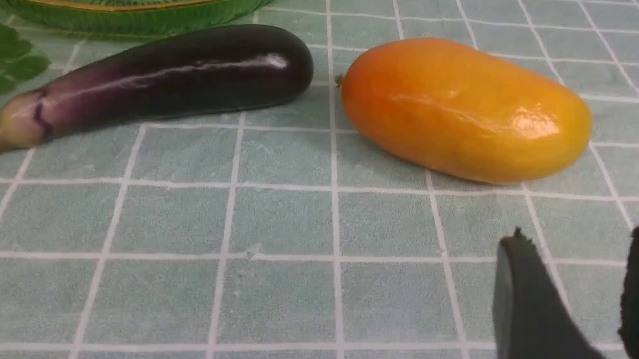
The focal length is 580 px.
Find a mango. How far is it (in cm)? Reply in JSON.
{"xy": [466, 110], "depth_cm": 26.1}
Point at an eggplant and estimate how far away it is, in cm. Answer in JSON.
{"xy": [178, 71], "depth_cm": 28.6}
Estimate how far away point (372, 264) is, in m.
0.25
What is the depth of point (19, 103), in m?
0.27
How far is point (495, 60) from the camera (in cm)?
28.7
